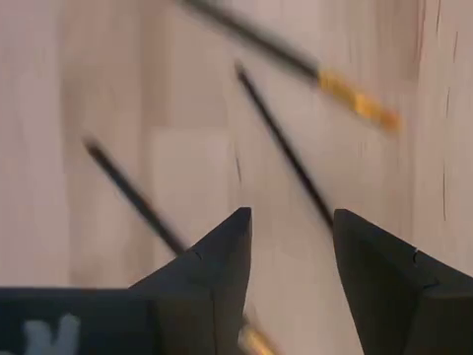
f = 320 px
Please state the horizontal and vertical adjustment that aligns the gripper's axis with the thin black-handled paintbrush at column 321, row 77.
Right by 1.6 cm, up by 4.8 cm.
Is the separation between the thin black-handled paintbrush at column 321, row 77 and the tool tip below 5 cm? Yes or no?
No.
